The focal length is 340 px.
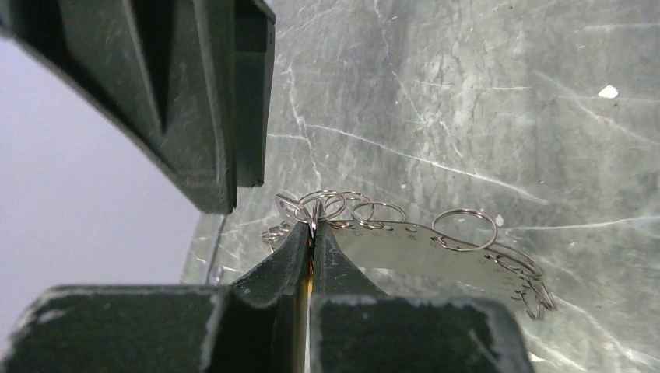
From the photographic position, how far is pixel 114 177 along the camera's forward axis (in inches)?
22.66

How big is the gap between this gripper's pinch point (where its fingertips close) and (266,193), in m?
0.359

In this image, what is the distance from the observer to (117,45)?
0.101 metres

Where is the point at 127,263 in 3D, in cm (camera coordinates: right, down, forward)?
(-35.4, 13.2, 58.4)

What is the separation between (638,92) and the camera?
0.668 feet

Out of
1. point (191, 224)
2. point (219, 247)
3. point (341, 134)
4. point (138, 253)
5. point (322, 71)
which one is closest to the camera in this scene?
point (341, 134)

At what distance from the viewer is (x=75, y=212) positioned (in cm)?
53.7

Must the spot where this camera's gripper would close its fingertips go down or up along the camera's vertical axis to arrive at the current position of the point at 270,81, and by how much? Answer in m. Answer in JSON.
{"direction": "up", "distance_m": 0.069}

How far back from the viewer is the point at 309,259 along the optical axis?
10.9 cm

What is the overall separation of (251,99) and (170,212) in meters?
0.553

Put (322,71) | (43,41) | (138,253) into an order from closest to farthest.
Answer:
(43,41)
(322,71)
(138,253)

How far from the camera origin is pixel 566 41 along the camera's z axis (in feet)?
0.807

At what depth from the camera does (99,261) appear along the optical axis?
0.557 m

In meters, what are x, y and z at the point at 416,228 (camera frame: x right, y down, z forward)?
(0.071, 0.032, 0.272)

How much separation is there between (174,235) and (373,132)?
0.461 m

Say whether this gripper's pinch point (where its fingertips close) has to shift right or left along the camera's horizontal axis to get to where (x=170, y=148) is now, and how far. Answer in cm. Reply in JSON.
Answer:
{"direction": "left", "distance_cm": 4.8}

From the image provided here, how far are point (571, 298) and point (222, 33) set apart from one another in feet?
0.745

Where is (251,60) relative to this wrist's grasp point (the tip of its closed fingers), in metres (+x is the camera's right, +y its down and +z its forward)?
(-0.030, -0.077, 0.005)

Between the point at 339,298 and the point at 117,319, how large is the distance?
0.022m

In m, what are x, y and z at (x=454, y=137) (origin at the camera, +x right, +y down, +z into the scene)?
(0.109, -0.045, 0.290)

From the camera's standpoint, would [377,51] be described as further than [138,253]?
No

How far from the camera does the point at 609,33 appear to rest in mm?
226

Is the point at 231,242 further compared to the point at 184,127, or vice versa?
the point at 231,242

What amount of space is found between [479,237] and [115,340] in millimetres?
252

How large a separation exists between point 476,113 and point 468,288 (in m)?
0.144

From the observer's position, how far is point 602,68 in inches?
8.75

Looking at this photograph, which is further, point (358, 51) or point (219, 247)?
point (219, 247)
